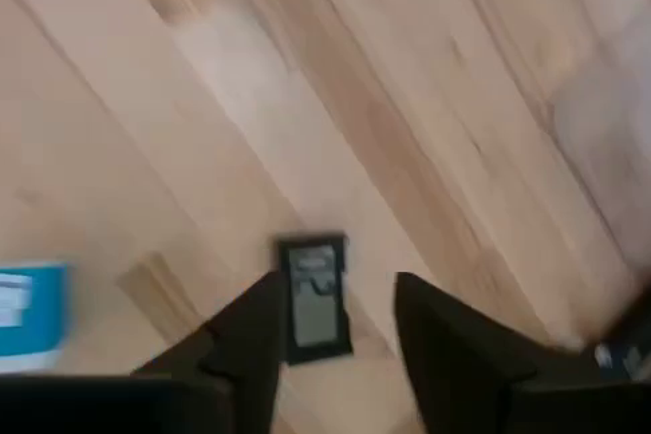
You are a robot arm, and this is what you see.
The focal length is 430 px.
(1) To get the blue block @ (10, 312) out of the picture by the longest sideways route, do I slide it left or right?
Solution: right
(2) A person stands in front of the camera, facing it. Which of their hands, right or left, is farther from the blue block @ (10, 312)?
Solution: left
